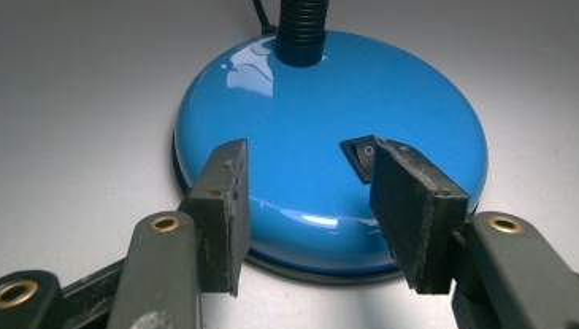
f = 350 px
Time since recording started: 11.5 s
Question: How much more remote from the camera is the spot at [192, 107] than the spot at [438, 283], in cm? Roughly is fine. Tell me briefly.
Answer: It's 7 centimetres deeper.

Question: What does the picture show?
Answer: Two dark gripper jaws are open in front of a shiny, round blue base with a black switch and a ribbed black neck, on a pale grey surface.

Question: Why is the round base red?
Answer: It's blue, not red.

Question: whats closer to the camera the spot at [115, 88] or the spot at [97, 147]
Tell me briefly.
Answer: The spot at [97, 147] is nearer the lens.

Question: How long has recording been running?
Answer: Recording has been running for 11.5 seconds.

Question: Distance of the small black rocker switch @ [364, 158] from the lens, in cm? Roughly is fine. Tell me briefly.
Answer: 13 centimetres from the camera.

